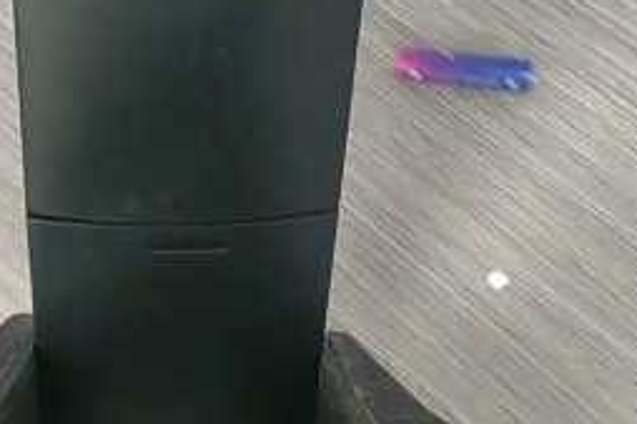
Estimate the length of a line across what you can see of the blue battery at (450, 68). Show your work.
True size ~ 4.2 cm
Endpoints: (397, 62), (531, 77)
Size in pixels = sqrt((531 - 397)**2 + (77 - 62)**2) = 135 px
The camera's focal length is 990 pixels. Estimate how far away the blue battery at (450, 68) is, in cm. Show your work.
Distance from the camera = focal length * true size / size in pixels = 990 * 4.2 / 135 = 30.8 cm
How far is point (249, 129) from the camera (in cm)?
11.6
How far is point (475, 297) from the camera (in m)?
0.31
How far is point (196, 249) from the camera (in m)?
0.12
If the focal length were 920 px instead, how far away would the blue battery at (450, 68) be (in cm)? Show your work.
Distance from the camera = focal length * true size / size in pixels = 920 * 4.2 / 135 = 28.6 cm
